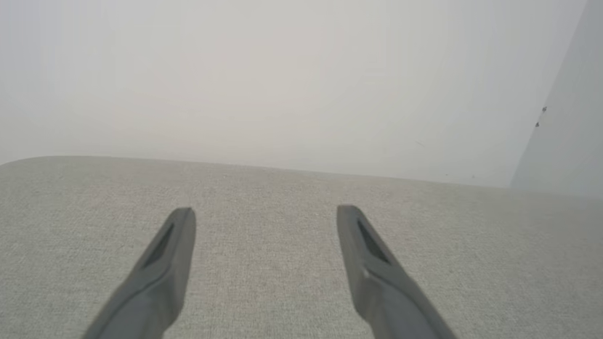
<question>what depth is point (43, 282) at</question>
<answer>about 27.0cm</answer>
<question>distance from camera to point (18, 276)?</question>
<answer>about 27.3cm</answer>
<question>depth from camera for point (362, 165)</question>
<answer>about 77.2cm</answer>
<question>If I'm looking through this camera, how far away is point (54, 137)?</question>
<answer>about 63.7cm</answer>
